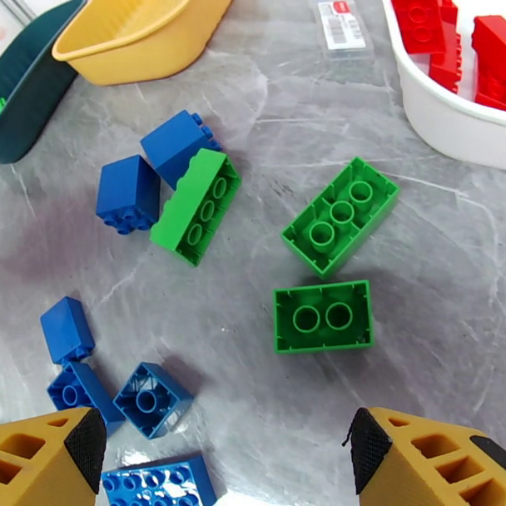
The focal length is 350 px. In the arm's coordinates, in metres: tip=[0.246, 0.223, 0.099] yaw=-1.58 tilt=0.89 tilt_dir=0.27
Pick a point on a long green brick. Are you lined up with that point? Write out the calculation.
Long green brick: at (193, 213)
Going straight down, the gripper lands at: (285, 406)
Error right in the picture ≈ -0.040 m
Error up in the picture ≈ 0.104 m
Picture right, in the arm's axes = (cos(yaw), sin(yaw)) = (cos(-1.58), sin(-1.58)) = (-0.009, -1.000)
Picture up, in the arm's axes = (-sin(yaw), cos(yaw)) = (1.000, -0.009)
Move = error right × picture right + error up × picture up = -0.040 × (-0.009, -1.000) + 0.104 × (1.000, -0.009) = (0.104, 0.039) m
Target = tip + move = (0.246, 0.223) + (0.104, 0.039) = (0.350, 0.262) m
Distance to move = √(0.104² + 0.039²) = 0.111 m
Lined up (within 0.02 m)? 0.111 ≥ 0.02, so no
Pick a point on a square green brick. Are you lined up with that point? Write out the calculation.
Square green brick: at (323, 317)
Going straight down, the gripper lands at: (285, 406)
Error right in the picture ≈ 0.023 m
Error up in the picture ≈ 0.044 m
Picture right, in the arm's axes = (cos(yaw), sin(yaw)) = (cos(-1.58), sin(-1.58)) = (-0.009, -1.000)
Picture up, in the arm's axes = (-sin(yaw), cos(yaw)) = (1.000, -0.009)
Move = error right × picture right + error up × picture up = 0.023 × (-0.009, -1.000) + 0.044 × (1.000, -0.009) = (0.044, -0.023) m
Target = tip + move = (0.246, 0.223) + (0.044, -0.023) = (0.290, 0.200) m
Distance to move = √(0.044² + (-0.023)²) = 0.050 m
Lined up (within 0.02 m)? 0.050 ≥ 0.02, so no
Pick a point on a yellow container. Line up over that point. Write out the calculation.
Yellow container: at (119, 41)
Going straight down, the gripper lands at: (285, 406)
Error right in the picture ≈ -0.096 m
Error up in the picture ≈ 0.252 m
Picture right, in the arm's axes = (cos(yaw), sin(yaw)) = (cos(-1.58), sin(-1.58)) = (-0.009, -1.000)
Picture up, in the arm's axes = (-sin(yaw), cos(yaw)) = (1.000, -0.009)
Move = error right × picture right + error up × picture up = -0.096 × (-0.009, -1.000) + 0.252 × (1.000, -0.009) = (0.253, 0.094) m
Target = tip + move = (0.246, 0.223) + (0.253, 0.094) = (0.499, 0.317) m
Distance to move = √(0.253² + 0.094²) = 0.270 m
Lined up before the move (within 0.02 m)? 0.270 ≥ 0.02, so no
